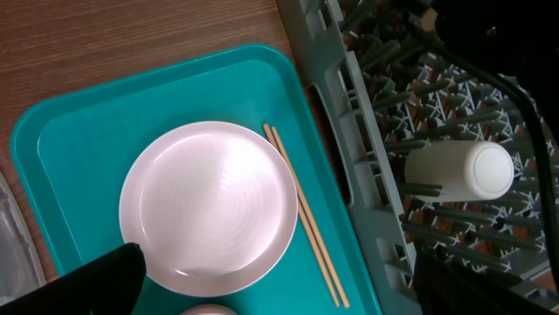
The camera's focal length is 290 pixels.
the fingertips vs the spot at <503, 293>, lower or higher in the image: higher
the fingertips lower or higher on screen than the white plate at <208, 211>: lower
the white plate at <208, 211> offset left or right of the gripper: 80 mm left
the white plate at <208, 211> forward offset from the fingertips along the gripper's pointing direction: 189 mm
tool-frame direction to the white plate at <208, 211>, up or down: down
